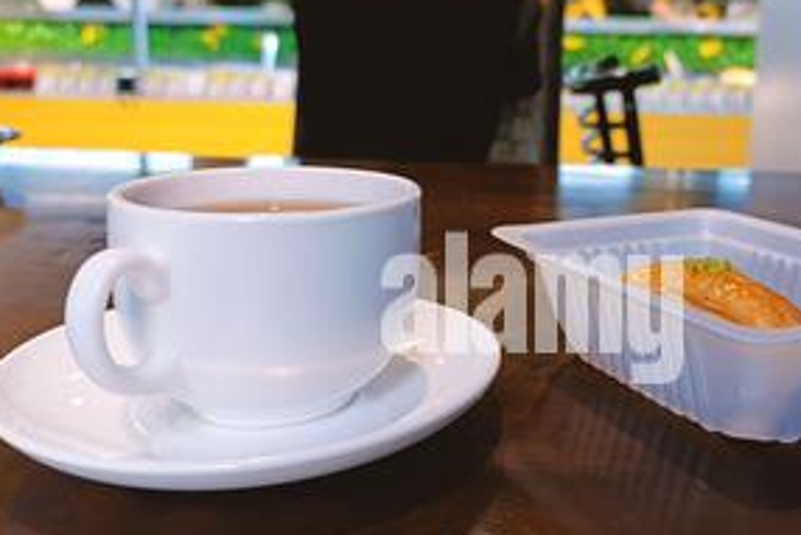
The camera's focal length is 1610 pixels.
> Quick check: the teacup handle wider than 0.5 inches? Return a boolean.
true
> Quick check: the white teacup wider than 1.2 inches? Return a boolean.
true
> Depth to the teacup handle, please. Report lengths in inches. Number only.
17.7
